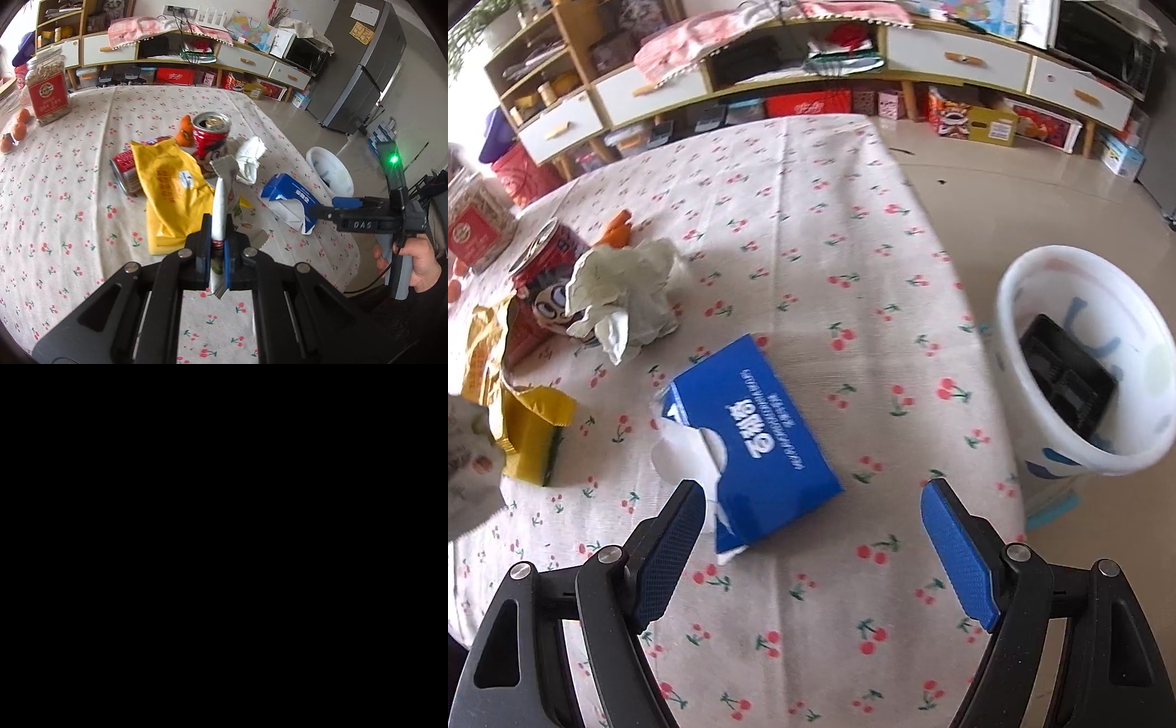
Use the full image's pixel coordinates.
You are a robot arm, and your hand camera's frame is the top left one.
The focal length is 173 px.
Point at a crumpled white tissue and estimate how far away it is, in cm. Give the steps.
Pixel: (251, 158)
Endpoints: (241, 182), (256, 136)
Span in pixels = √((256 − 241)² + (182 − 136)²) = 48 px
Real span ≈ 6.8 cm
Distance from the camera = focal length × real span ÷ span in pixels = 173 × 6.8 ÷ 48 = 24.5 cm
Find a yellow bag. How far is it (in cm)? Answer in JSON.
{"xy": [171, 191], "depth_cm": 16.6}
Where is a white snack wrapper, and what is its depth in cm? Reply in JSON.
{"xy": [220, 207], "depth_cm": 8.8}
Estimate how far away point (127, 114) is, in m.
0.29
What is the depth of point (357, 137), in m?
1.95
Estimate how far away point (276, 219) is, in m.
0.24
